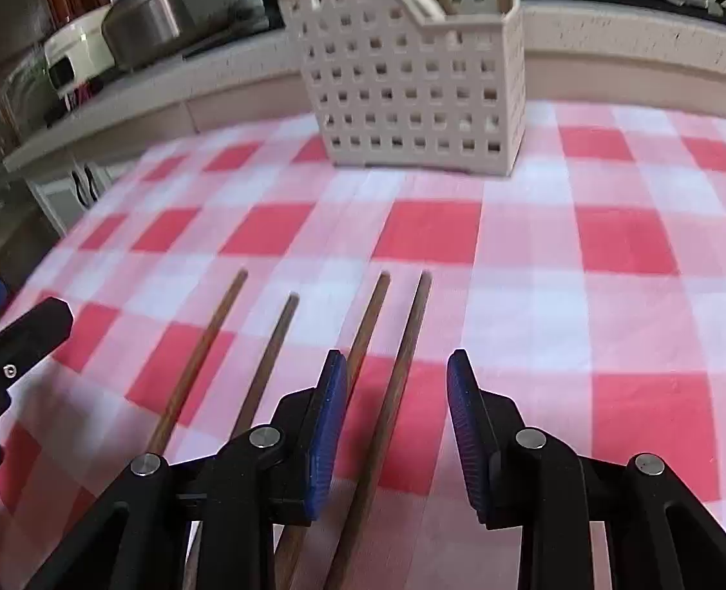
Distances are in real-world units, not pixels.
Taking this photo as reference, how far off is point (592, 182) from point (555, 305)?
11.1 centimetres

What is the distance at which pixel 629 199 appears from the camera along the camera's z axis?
0.655 feet

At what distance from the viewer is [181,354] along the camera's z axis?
202mm

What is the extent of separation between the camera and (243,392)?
0.177m

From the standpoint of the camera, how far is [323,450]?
0.085 m

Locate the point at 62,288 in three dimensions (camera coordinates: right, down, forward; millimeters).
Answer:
(-282, 0, 295)

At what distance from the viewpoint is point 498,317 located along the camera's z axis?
171 mm

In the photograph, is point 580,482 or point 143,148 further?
point 143,148

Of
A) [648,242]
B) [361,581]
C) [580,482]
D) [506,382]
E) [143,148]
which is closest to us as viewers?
[580,482]

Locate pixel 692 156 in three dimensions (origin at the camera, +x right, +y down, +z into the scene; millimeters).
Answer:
(252, -103, 214)

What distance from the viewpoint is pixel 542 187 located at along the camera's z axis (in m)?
0.226

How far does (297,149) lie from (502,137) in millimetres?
198

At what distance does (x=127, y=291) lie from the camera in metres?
0.258

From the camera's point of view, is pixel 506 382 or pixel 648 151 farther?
pixel 648 151

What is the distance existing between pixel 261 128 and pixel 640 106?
0.401 metres

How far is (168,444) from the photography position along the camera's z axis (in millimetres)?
165

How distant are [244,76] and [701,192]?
0.435m

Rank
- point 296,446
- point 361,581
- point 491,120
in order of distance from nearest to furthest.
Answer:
1. point 296,446
2. point 361,581
3. point 491,120

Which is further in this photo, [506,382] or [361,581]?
[506,382]

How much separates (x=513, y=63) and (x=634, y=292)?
5.89 inches

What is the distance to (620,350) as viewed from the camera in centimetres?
14.1

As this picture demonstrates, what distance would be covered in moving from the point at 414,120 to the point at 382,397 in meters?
0.177

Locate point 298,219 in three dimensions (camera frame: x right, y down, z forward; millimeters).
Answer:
(-44, -50, 262)
